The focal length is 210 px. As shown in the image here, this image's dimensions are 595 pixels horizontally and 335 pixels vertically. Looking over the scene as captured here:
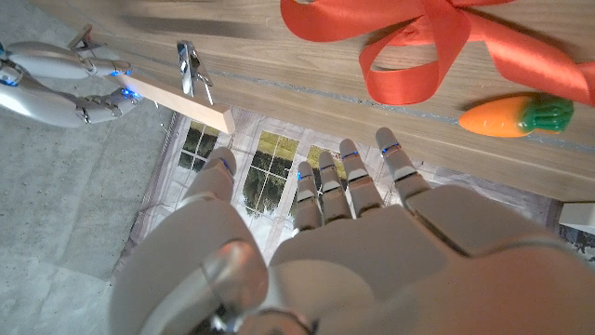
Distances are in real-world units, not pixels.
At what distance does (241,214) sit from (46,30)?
2.428 feet

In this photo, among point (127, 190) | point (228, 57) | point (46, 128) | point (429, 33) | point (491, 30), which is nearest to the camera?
point (491, 30)

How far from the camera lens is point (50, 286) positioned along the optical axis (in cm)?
77.1

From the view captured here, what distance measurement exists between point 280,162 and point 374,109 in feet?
1.26

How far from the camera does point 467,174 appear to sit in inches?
20.55

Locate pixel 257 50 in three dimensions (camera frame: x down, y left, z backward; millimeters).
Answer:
(-186, 60, -344)

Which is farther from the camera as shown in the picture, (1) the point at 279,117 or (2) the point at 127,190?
(2) the point at 127,190

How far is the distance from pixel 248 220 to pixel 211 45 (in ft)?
1.61

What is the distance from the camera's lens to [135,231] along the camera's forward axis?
3.037 feet

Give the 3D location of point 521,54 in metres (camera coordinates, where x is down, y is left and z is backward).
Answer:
(-0.087, -0.183, -0.166)

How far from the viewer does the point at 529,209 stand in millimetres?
475

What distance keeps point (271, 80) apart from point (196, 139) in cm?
56.2

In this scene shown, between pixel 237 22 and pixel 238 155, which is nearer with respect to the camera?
pixel 237 22

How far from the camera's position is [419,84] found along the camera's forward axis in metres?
0.24

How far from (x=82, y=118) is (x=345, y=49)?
1.291ft

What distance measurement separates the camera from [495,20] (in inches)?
6.43

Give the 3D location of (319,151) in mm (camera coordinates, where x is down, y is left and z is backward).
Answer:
(-63, -84, -662)

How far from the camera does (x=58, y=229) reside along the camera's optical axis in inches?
29.13

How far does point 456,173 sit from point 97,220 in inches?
49.79

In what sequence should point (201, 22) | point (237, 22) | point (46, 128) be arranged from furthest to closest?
point (46, 128), point (201, 22), point (237, 22)

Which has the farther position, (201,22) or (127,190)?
(127,190)

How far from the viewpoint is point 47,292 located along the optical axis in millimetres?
770

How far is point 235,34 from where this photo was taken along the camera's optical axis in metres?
0.33
